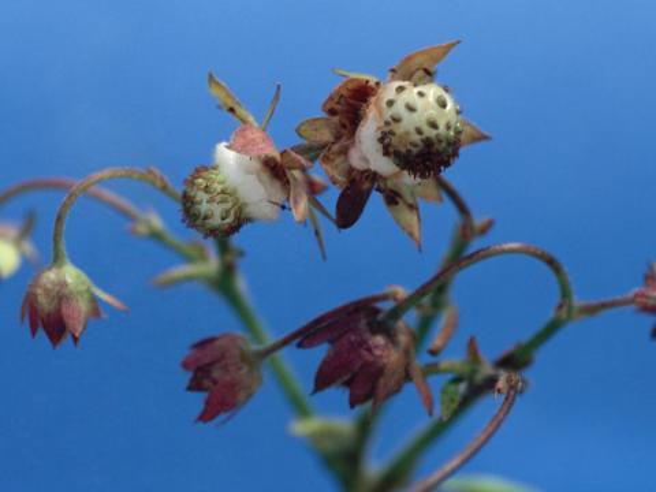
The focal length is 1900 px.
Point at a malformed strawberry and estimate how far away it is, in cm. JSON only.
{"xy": [390, 138], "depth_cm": 19.8}
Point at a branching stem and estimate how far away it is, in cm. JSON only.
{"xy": [92, 182], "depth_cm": 20.8}
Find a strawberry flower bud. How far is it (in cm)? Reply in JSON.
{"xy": [365, 356], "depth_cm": 20.8}
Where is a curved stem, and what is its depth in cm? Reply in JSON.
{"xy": [474, 260], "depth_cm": 20.7}
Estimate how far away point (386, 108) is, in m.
0.199
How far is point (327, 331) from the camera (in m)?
0.210
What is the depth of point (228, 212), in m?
0.201
